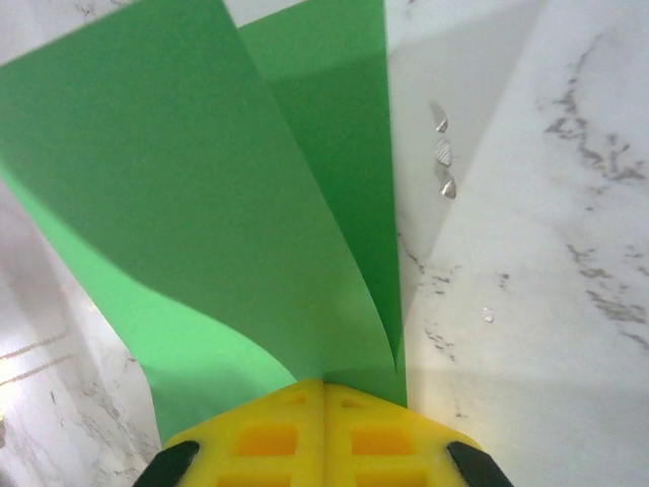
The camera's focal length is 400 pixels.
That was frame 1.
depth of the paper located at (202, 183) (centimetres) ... 7.8
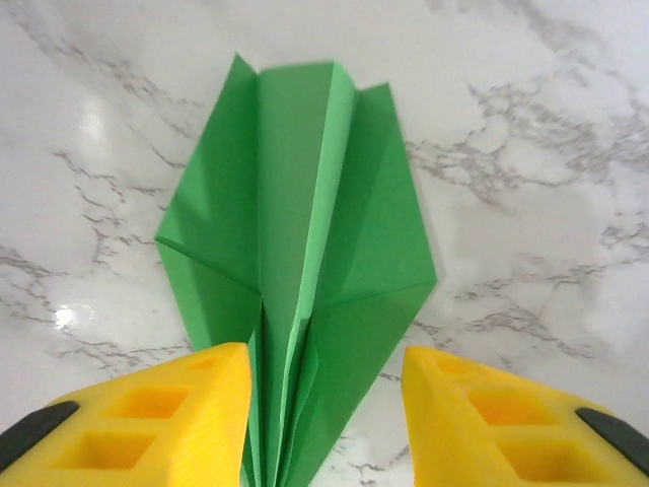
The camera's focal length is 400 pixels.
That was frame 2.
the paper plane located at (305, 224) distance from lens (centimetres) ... 14.6
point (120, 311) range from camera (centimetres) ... 17.4
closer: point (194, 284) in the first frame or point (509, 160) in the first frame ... point (509, 160) in the first frame
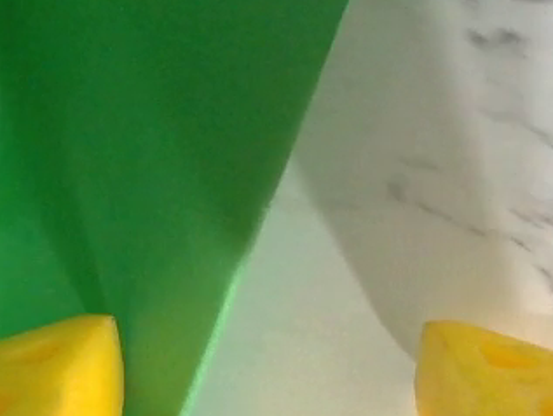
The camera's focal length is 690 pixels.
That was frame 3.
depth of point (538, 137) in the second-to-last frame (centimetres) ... 20.4
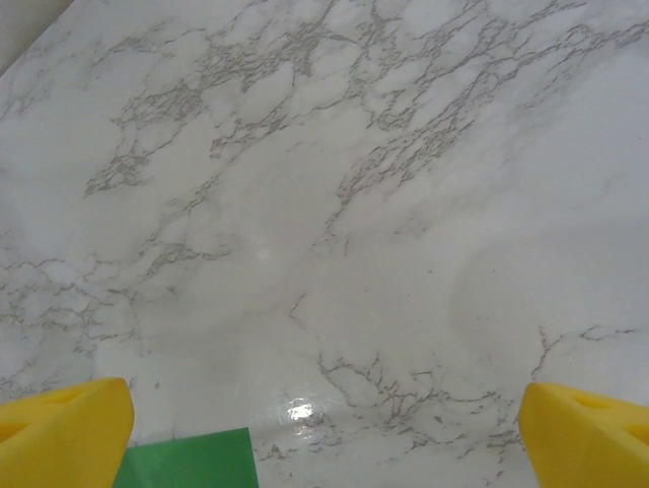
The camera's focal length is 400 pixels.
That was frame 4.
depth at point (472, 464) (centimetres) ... 15.1
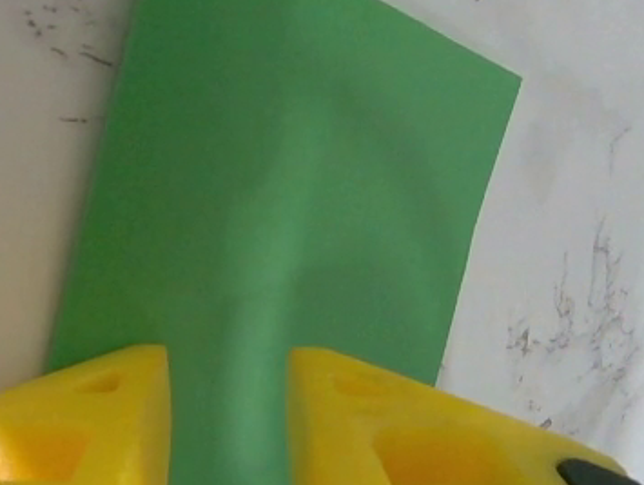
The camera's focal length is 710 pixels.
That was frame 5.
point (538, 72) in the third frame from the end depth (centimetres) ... 9.1
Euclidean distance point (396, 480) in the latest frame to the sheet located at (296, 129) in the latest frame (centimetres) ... 4.8
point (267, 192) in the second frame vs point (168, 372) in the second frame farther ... point (267, 192) in the second frame
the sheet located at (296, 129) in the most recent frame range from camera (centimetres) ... 10.1
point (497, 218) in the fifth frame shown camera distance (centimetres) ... 16.8
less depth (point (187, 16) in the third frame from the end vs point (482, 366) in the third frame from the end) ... point (482, 366) in the third frame from the end
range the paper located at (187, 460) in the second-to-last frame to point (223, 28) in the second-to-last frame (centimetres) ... 24.9
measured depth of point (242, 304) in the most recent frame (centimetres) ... 10.3
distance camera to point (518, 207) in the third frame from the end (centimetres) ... 9.3
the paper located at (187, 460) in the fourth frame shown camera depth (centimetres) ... 21.1
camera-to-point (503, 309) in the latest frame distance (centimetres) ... 18.3
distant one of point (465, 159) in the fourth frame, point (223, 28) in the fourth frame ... point (223, 28) in the fourth frame
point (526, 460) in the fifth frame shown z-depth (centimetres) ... 7.0
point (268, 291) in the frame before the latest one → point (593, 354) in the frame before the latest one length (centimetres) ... 13.9
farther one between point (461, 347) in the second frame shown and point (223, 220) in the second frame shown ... point (461, 347) in the second frame shown
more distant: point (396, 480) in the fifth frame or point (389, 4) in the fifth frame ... point (389, 4) in the fifth frame
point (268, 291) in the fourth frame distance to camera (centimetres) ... 20.2
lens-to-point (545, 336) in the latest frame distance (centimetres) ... 21.2
